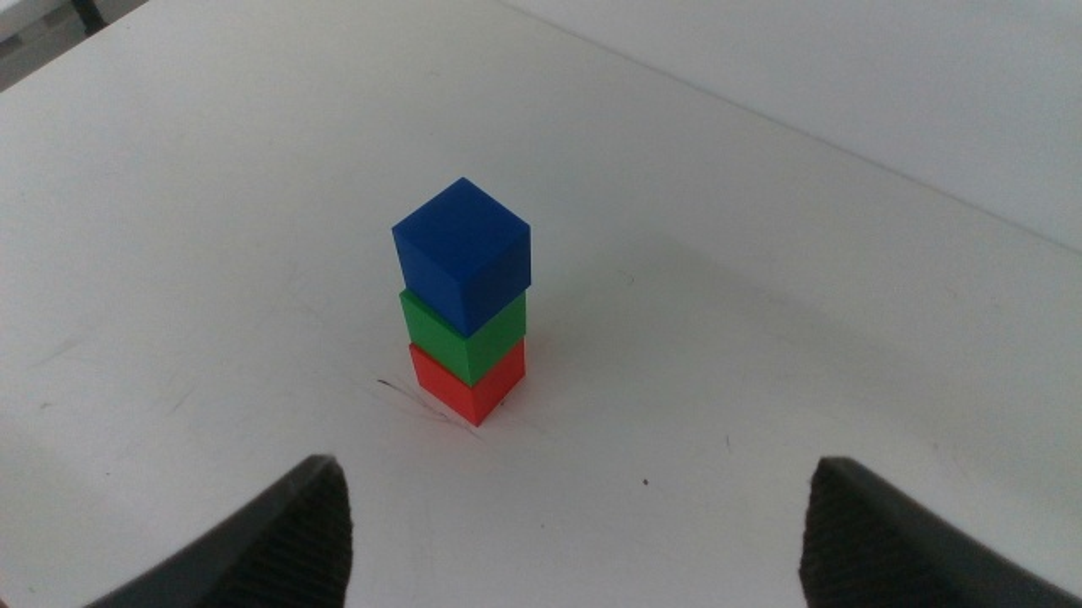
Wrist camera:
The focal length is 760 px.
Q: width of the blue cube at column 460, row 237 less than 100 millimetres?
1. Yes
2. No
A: 1
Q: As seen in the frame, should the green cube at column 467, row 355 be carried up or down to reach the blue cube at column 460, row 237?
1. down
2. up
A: 2
